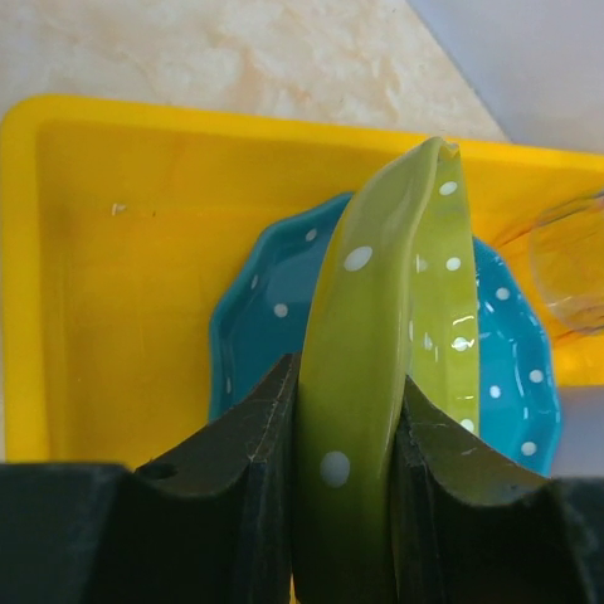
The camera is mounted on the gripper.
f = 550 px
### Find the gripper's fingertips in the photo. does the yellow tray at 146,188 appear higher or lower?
higher

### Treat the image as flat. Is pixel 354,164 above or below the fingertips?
above

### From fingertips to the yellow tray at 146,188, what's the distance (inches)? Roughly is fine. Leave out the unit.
6

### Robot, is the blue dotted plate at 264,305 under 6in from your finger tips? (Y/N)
Y

